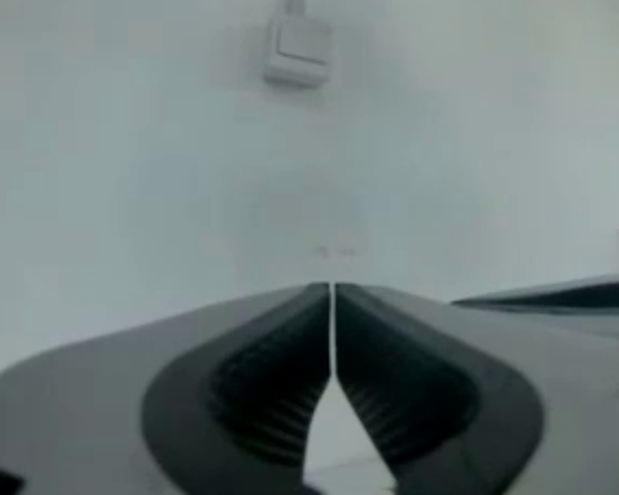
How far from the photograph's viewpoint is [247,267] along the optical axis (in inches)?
15.86

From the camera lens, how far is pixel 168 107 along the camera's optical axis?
1.151ft

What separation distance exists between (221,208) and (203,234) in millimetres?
36

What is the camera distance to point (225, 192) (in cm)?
38.6

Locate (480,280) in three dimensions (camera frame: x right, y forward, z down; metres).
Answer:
(0.284, 0.537, 0.069)

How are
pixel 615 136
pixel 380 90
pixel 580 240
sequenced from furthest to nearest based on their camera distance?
pixel 615 136, pixel 580 240, pixel 380 90

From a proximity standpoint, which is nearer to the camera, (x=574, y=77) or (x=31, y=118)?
(x=31, y=118)

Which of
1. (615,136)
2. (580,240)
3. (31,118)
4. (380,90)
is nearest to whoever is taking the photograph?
(31,118)

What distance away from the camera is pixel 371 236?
1.495ft

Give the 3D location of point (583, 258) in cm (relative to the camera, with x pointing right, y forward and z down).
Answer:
(64.2, 66.9, 7.4)

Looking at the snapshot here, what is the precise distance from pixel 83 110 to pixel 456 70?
23.16 inches

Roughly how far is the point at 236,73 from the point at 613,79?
130.6 cm

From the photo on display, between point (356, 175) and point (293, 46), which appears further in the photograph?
point (356, 175)

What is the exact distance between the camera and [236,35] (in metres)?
0.36

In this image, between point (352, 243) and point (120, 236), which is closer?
point (120, 236)

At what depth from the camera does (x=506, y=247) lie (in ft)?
1.83

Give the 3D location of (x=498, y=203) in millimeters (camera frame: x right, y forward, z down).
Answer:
(339, 545, -61)

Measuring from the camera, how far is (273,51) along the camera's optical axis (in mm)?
343

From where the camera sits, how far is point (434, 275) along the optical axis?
499 mm

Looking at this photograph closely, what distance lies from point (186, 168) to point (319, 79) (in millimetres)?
200

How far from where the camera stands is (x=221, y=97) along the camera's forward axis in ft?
1.21

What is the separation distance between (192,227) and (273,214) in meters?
0.10

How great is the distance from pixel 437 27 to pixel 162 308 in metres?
0.62
